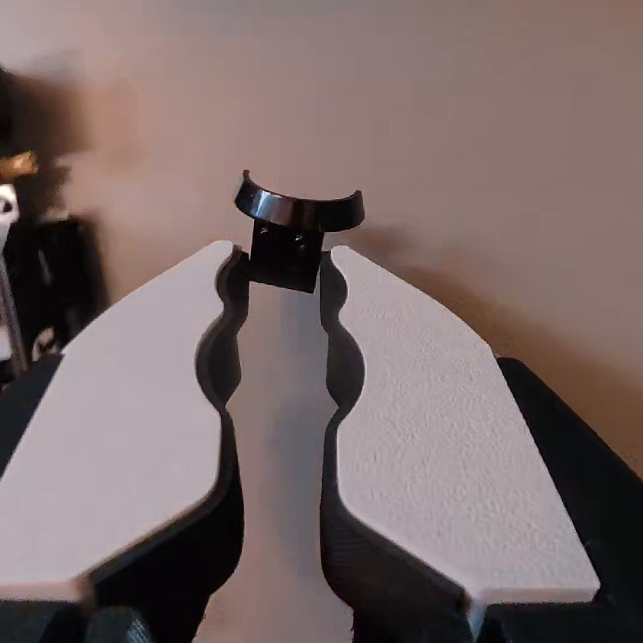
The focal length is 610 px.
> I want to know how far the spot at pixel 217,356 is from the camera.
97 millimetres
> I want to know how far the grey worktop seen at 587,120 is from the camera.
158 millimetres
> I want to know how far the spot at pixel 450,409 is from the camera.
87 millimetres
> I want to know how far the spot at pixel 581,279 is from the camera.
162 millimetres
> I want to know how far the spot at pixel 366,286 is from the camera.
111 millimetres
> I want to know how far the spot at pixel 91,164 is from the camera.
164 millimetres
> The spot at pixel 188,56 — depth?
160 millimetres
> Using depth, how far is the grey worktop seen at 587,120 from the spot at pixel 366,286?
88 millimetres
